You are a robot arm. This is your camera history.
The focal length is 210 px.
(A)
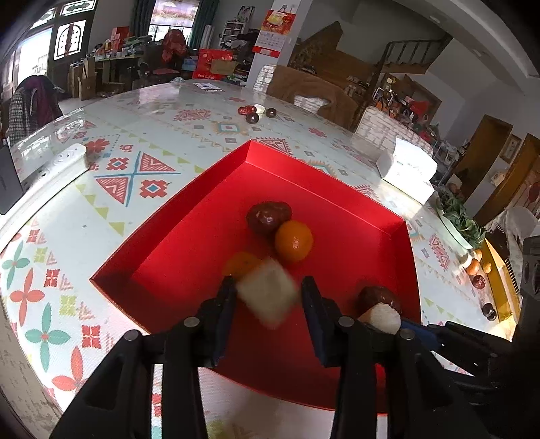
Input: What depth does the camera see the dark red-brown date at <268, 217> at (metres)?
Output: 0.170
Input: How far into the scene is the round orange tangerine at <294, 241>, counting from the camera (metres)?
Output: 0.159
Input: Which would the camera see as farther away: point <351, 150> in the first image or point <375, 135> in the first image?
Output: point <375, 135> in the first image
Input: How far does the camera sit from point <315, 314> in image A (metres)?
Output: 0.085
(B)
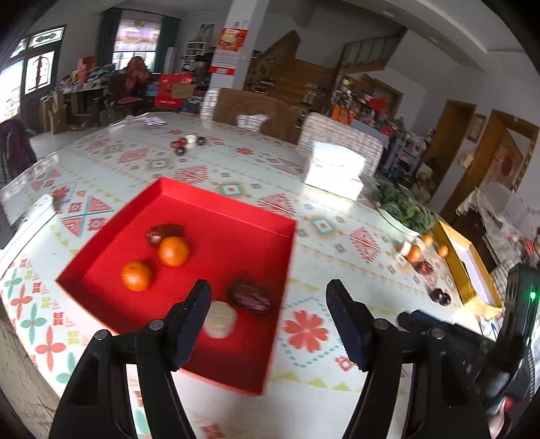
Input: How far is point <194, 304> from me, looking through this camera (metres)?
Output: 0.088
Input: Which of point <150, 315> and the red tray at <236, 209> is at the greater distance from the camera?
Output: red tray at <236, 209>
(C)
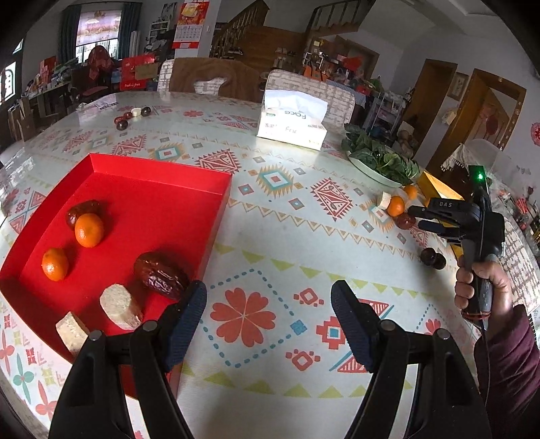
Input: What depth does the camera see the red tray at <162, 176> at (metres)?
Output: 0.232
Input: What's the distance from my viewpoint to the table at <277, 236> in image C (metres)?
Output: 0.229
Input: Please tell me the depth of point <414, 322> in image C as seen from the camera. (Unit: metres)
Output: 0.186
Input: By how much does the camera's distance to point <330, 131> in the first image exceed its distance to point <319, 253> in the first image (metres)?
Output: 0.334
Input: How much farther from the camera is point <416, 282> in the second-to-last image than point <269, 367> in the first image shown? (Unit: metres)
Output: 0.204
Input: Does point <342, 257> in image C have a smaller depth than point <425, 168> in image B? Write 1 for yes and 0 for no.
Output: 1
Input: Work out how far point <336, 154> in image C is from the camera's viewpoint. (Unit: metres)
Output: 0.436
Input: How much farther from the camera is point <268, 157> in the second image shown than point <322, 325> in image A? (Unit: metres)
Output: 0.471
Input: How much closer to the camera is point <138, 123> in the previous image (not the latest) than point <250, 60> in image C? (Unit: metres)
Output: 2.108
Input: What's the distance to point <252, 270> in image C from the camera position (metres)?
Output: 0.194
